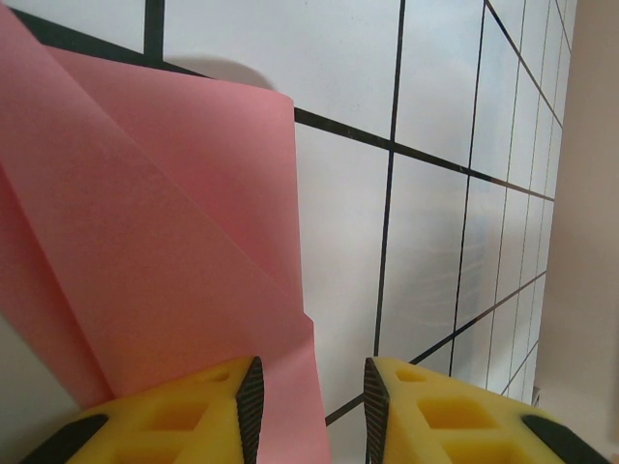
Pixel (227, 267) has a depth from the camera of 88 millimetres.
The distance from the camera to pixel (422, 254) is 185 millimetres.
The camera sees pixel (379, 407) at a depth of 80 millimetres.
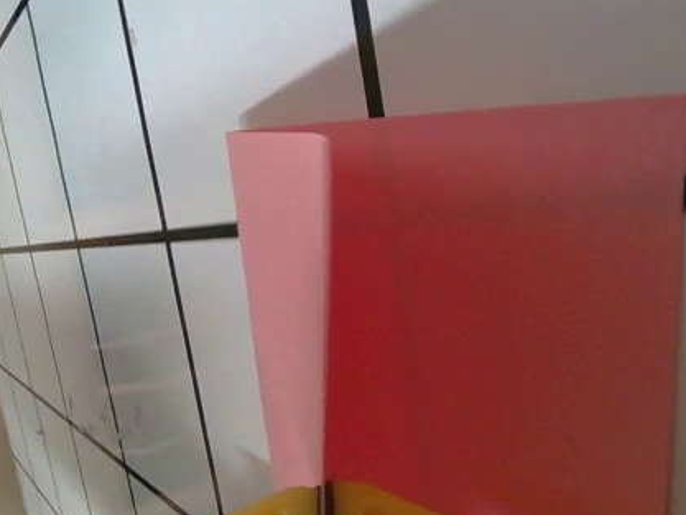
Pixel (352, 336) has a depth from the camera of 119 millimetres.
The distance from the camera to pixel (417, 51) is 97 millimetres.
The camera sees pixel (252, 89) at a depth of 135 millimetres.
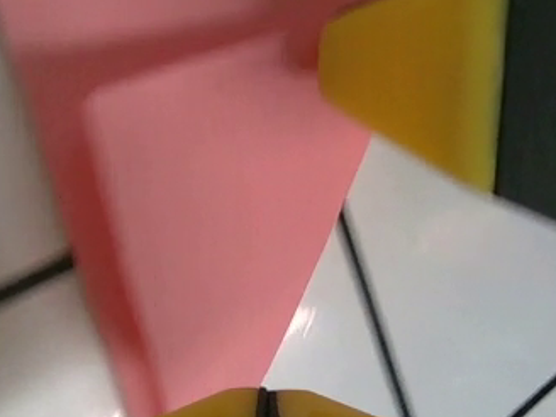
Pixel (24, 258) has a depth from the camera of 123 millimetres.
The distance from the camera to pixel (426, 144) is 102 millimetres.
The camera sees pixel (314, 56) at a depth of 155 millimetres.
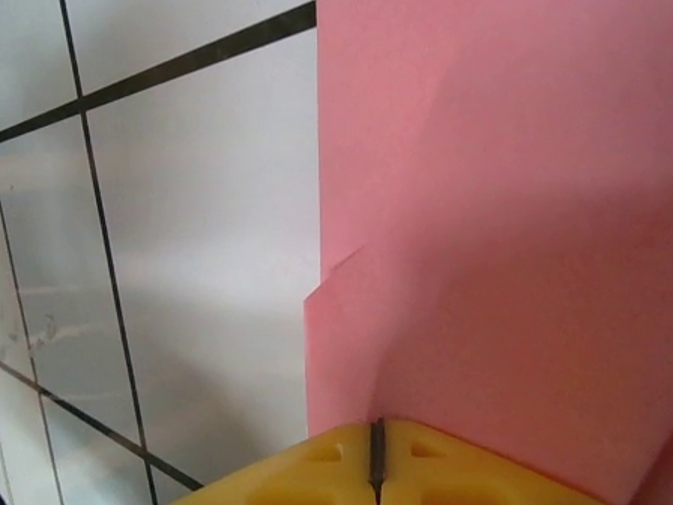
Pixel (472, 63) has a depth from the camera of 70 millimetres.
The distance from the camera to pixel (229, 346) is 128 millimetres.
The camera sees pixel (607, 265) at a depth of 63 millimetres.
